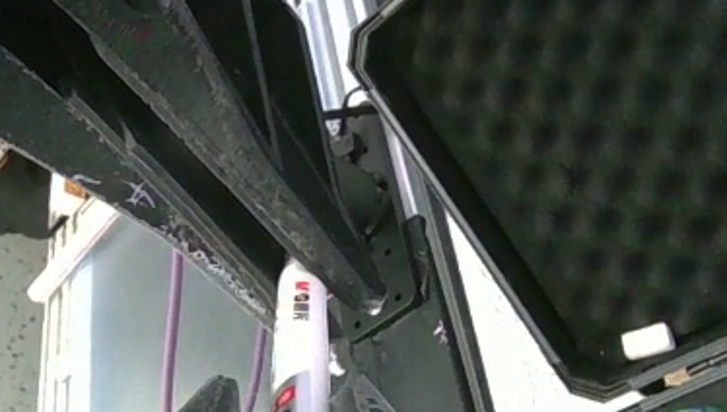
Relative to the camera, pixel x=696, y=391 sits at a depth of 36.8 centimeters.
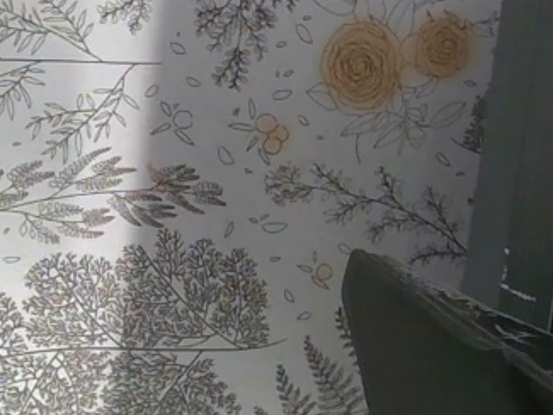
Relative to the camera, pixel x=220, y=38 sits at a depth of 30.4 centimeters.
